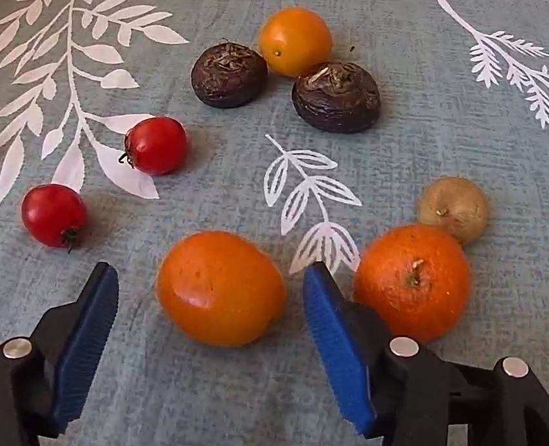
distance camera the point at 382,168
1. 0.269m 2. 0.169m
2
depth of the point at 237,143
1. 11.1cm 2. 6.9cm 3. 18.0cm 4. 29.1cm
3
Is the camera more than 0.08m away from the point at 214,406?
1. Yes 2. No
1
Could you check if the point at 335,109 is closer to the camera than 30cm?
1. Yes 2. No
1
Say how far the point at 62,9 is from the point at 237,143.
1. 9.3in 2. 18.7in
1
